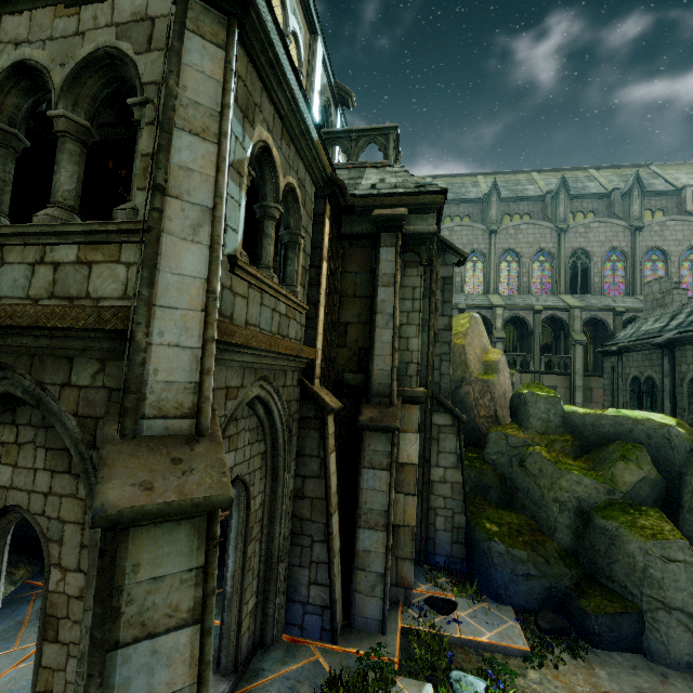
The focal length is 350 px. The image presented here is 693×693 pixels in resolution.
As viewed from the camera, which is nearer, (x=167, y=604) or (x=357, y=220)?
(x=167, y=604)

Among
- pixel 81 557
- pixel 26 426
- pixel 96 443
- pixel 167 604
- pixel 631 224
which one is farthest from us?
pixel 631 224

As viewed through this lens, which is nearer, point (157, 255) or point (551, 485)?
point (157, 255)

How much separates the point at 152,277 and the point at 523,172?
1920 inches

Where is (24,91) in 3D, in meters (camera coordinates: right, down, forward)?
(-3.46, -2.74, 3.72)

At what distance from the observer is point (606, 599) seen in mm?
6492

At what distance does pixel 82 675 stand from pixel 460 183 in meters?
46.8

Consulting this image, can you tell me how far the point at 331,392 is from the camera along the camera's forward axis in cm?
762

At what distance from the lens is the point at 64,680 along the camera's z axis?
3164 millimetres

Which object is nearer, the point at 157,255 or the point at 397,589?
the point at 157,255

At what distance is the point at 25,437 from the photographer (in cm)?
348

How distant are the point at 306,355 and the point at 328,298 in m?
2.14

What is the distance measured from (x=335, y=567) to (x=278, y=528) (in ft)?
4.22

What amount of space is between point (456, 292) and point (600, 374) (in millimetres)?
13500

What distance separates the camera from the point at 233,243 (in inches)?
153

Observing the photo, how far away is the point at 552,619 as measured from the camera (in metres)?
6.77

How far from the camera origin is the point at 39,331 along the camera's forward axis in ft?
9.83

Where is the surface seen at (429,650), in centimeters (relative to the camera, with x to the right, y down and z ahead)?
(137, 503, 573)

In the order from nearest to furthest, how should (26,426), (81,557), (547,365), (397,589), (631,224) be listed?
(81,557), (26,426), (397,589), (631,224), (547,365)

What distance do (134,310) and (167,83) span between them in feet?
5.99

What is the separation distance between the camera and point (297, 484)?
20.3 ft

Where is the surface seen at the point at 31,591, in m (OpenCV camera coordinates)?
(-6.07, 4.73, 6.69)

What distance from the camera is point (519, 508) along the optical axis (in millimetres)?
8930
